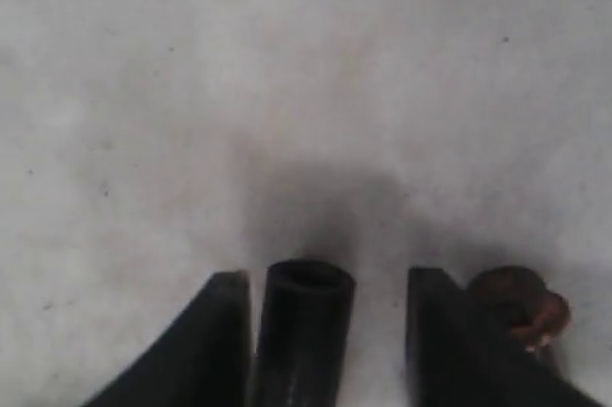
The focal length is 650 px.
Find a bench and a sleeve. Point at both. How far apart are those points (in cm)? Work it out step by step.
Bench: at (425, 44), depth: about 13.7 cm
Sleeve: at (300, 358), depth: about 12.4 cm
Difference in the image plane: about 6.7 cm
Depth difference = 13.7 - 12.4 = 1.3 cm
Total distance = sqrt(difference in the image plane^2 + depth difference^2) = sqrt(6.7^2 + 1.3^2) = 6.8 cm
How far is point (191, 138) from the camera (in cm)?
14.6
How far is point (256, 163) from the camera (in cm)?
14.5
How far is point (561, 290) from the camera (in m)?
0.138
